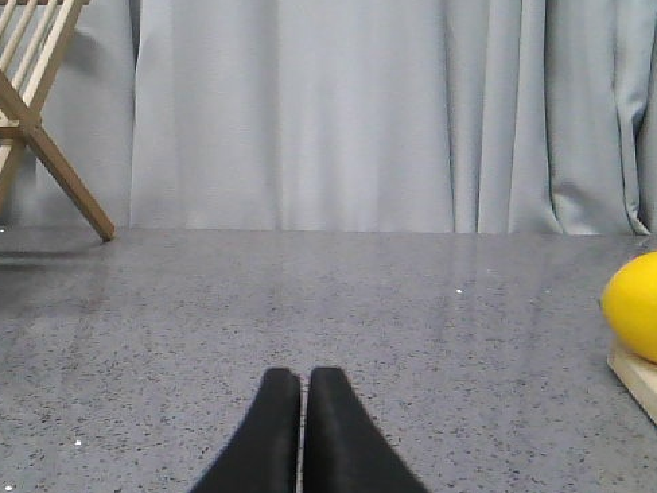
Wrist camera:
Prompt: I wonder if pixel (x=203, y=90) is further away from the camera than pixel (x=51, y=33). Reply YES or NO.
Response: YES

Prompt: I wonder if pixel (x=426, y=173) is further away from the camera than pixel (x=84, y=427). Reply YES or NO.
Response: YES

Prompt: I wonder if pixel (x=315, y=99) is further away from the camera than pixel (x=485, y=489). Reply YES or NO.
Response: YES

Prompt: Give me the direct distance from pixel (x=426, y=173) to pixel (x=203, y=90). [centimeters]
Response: 26.3

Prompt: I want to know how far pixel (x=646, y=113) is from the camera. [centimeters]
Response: 70.3

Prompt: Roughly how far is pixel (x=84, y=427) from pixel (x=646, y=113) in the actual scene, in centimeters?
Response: 62.3

